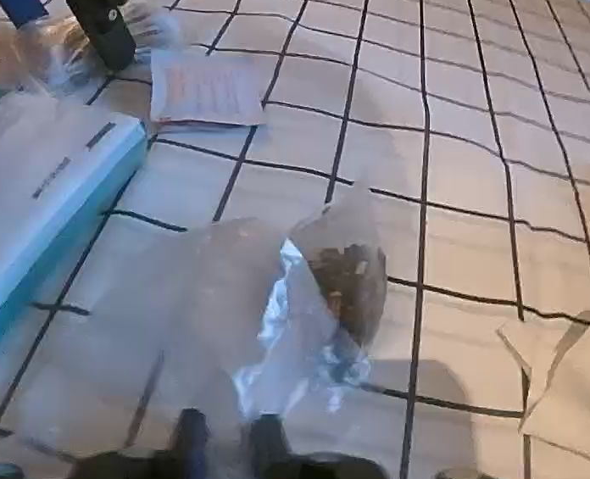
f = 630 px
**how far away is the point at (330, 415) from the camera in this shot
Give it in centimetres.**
Its depth is about 17.7 centimetres.

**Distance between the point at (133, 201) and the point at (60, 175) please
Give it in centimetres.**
Looks like 3.5 centimetres.

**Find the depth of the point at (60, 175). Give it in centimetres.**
20.4 centimetres or so.

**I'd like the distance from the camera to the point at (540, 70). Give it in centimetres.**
That's 38.0 centimetres.

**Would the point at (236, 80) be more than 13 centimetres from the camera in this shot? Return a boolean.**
True

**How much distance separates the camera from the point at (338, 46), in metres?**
0.350 metres from the camera.

